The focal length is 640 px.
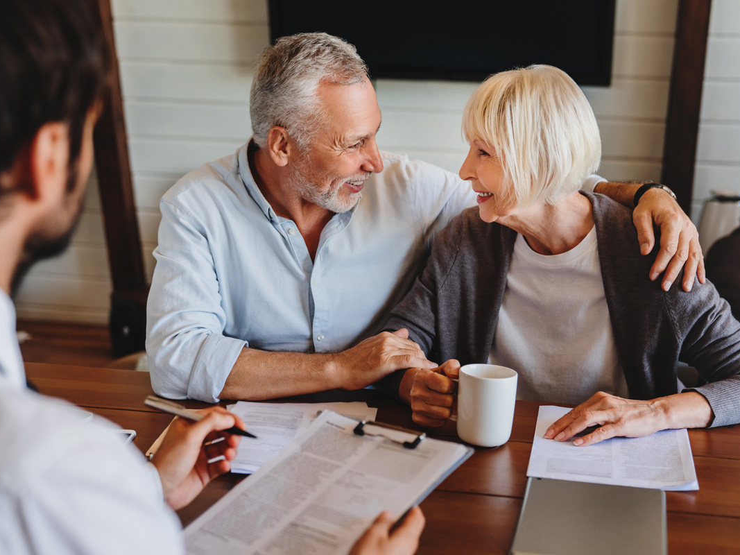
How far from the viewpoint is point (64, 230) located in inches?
22.8

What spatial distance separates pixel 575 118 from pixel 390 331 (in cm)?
56

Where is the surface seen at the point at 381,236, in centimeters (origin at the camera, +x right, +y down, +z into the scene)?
(3, -10, 153)

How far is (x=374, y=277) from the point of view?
1539mm

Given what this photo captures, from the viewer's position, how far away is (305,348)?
1523mm

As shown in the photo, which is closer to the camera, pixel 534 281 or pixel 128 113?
pixel 534 281

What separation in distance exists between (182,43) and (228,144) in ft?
1.55

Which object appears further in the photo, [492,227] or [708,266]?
[708,266]

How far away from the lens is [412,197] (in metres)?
1.56

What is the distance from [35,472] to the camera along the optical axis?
43cm

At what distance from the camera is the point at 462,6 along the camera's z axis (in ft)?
8.35

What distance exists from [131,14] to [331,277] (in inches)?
79.1

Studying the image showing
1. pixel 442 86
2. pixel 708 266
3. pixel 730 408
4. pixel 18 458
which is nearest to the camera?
pixel 18 458

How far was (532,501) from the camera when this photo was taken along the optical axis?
2.83 ft

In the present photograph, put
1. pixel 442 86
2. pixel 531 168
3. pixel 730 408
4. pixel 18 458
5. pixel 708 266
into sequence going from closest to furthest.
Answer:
pixel 18 458 → pixel 730 408 → pixel 531 168 → pixel 708 266 → pixel 442 86

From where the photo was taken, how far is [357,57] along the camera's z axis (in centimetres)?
148

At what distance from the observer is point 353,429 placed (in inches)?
35.5

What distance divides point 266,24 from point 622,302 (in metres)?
2.09

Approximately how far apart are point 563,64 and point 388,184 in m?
1.35

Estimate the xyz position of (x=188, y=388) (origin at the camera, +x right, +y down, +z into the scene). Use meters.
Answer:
(-0.34, 0.21, 1.21)

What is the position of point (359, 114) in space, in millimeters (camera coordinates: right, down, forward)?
(-24, -368, 1458)

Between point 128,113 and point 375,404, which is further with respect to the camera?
point 128,113

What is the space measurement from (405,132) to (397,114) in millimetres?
85
